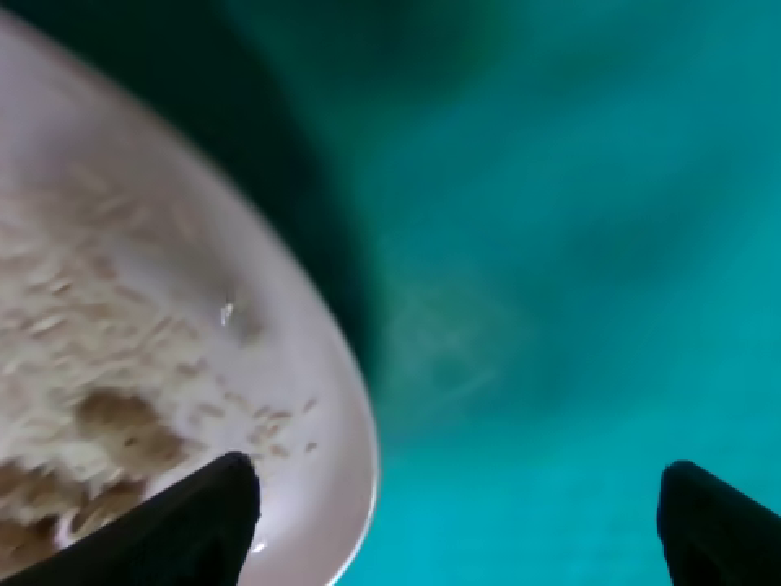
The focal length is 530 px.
Is the white plate at (59, 129) leftwards compared to the claw? True or false?
True
